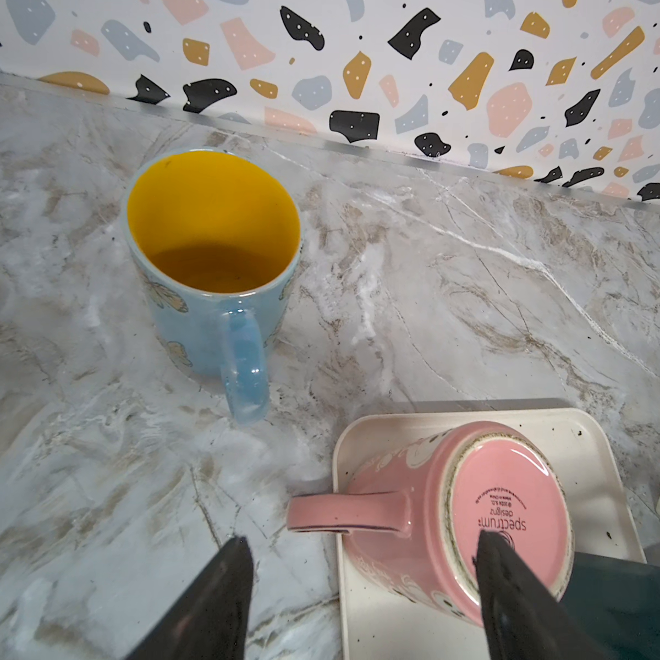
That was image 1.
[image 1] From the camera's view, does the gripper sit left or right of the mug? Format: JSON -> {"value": "right"}
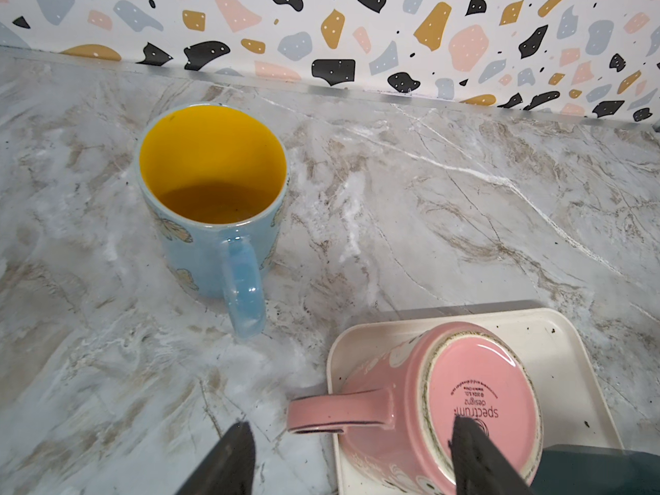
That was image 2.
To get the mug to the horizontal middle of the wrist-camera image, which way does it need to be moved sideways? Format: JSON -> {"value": "right"}
